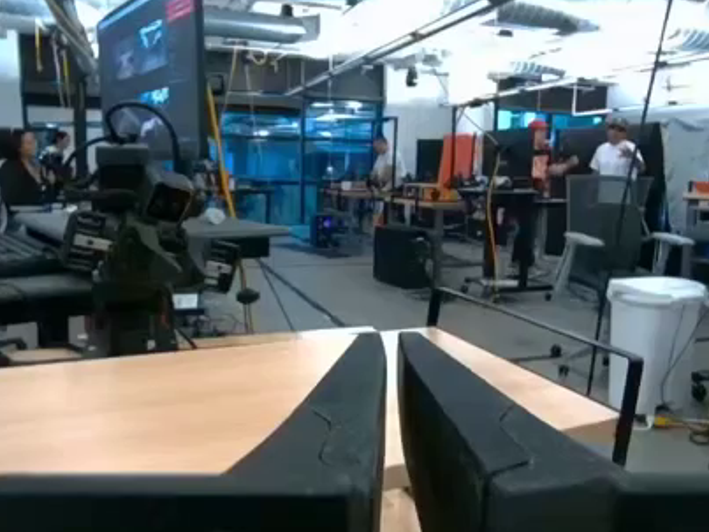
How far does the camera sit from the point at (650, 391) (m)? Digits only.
2.75
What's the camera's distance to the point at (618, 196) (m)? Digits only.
3.09
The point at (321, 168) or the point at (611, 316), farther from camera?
point at (321, 168)
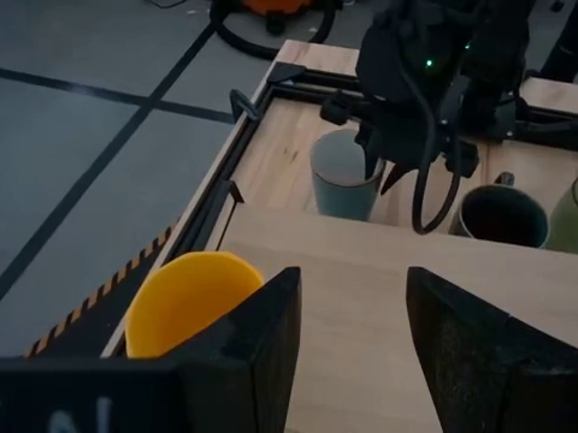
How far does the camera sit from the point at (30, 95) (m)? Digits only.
2.24
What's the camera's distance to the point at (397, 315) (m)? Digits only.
0.33
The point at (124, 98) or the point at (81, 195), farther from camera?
point at (124, 98)
